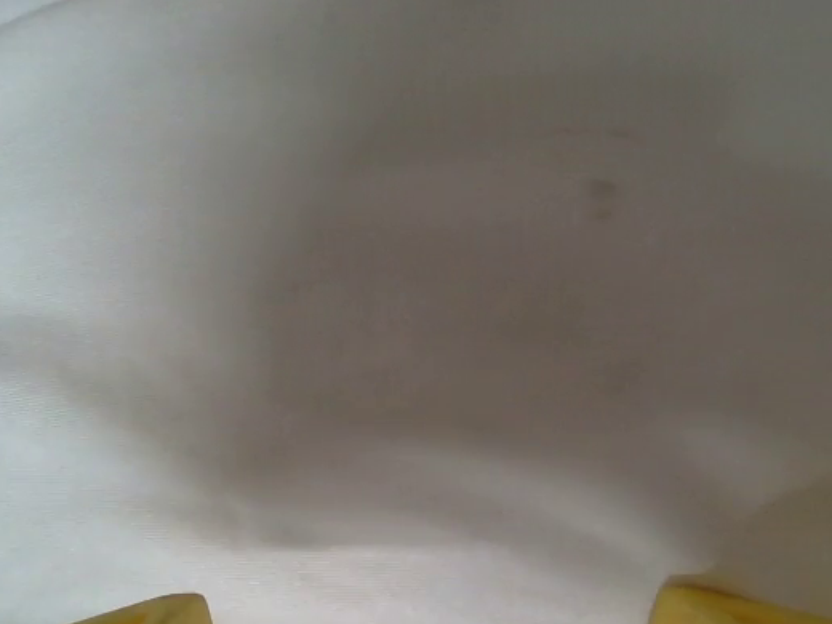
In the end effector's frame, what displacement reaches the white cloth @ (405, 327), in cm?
0.5 centimetres to the left / 4.1 centimetres up / 1.6 centimetres forward
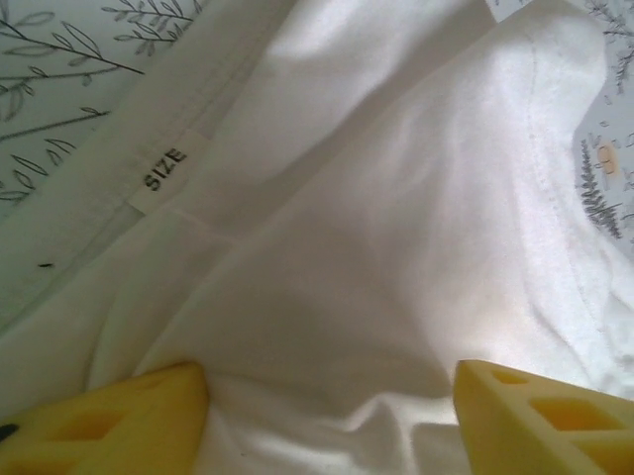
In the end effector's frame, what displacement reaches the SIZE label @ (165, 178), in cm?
4.1 centimetres to the left / 4.3 centimetres up / 2.4 centimetres forward
